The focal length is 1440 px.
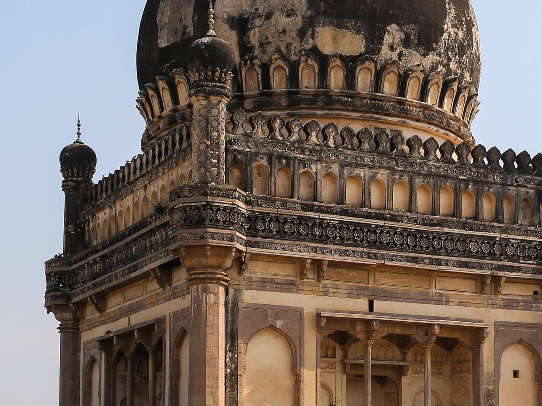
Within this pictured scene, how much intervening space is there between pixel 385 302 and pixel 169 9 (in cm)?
987

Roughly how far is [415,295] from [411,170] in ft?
9.47

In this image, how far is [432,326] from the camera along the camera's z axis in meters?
32.2

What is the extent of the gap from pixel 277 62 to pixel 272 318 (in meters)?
6.98

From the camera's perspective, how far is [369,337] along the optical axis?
31960 millimetres

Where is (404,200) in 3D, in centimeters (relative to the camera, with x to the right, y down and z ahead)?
(305, -6, 3278)

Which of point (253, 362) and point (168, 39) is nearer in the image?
point (253, 362)

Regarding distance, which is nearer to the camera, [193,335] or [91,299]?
[193,335]

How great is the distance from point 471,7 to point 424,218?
8.26 metres

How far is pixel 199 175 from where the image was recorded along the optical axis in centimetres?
3033

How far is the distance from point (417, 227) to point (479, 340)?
3077 millimetres

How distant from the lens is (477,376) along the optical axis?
3273 cm

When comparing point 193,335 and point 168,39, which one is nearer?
point 193,335

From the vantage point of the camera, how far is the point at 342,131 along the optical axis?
32754mm

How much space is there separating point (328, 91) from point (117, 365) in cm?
870

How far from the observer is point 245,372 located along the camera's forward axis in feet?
99.9

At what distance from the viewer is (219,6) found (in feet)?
116

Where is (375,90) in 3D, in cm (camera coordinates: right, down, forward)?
(254, -276, 3502)

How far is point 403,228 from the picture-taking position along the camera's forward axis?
105 feet

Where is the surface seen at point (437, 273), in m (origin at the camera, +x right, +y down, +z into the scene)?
(3.77, 1.60, 32.48)

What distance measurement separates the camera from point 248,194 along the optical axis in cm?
3109
